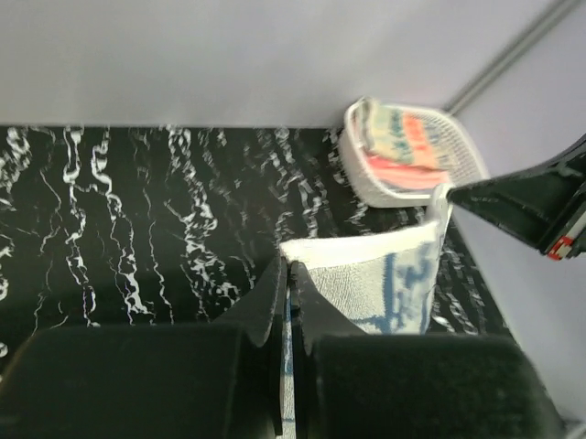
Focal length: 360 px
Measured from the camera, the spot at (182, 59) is twenty-one inches away.
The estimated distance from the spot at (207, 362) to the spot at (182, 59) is twenty-three inches.
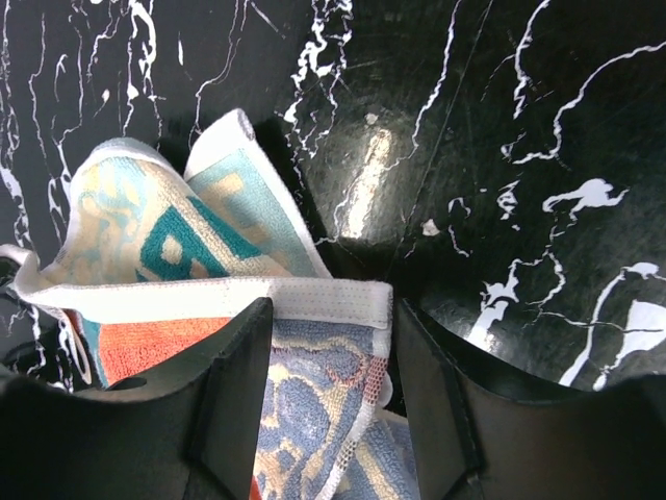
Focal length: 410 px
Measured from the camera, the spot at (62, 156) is ten inches away.
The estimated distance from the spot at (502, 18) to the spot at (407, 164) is two inches.
